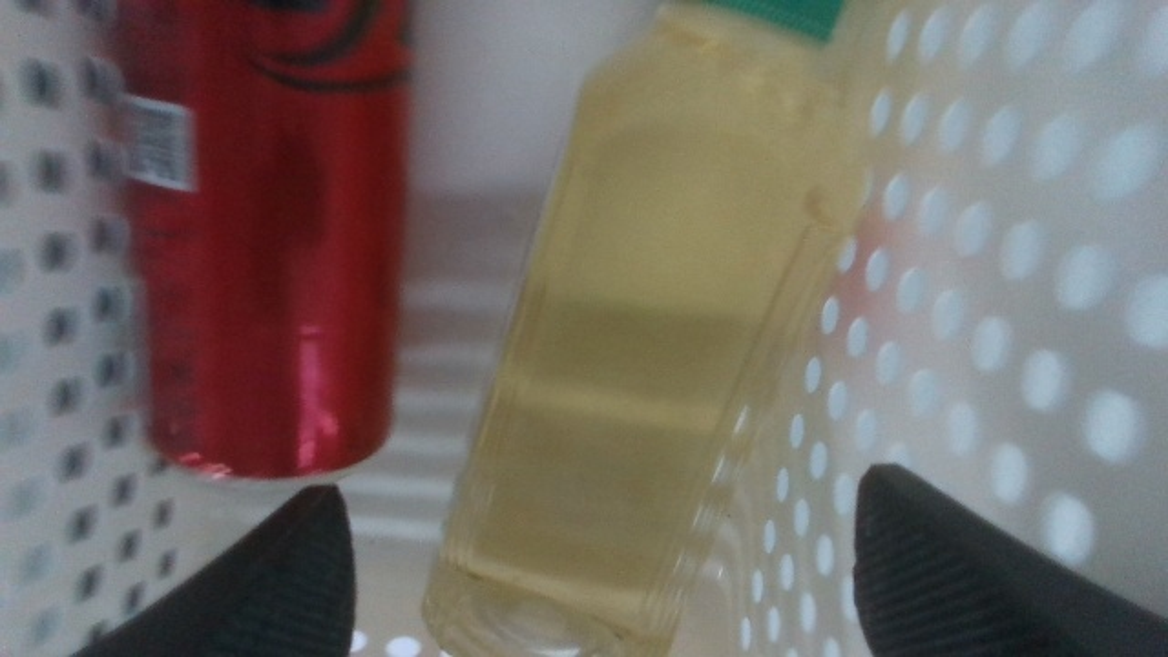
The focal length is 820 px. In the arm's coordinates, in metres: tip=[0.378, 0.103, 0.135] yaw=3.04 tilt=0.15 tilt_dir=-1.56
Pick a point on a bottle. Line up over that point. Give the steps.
Bottle: pixel (703, 208)
Where the gripper would land: (610, 343)
Gap right in the image ≈ 0.026 m
Gap up in the image ≈ 0.036 m
Image right, in the arm's axes = (cos(yaw), sin(yaw)) = (cos(3.04), sin(3.04)) = (-0.995, 0.101)
Image up, in the arm's axes = (-sin(yaw), cos(yaw)) = (-0.101, -0.995)
Move = gap right × image right + gap up × image up = 0.026 × (-0.995, 0.101) + 0.036 × (-0.101, -0.995) = (-0.030, -0.033) m
Target = tip + move = (0.378, 0.103) + (-0.030, -0.033) = (0.348, 0.070) m
Length of the move = √((-0.030)² + (-0.033)²) = 0.045 m
Lined up before moving (within 0.02 m)? 0.045 ≥ 0.02, so no
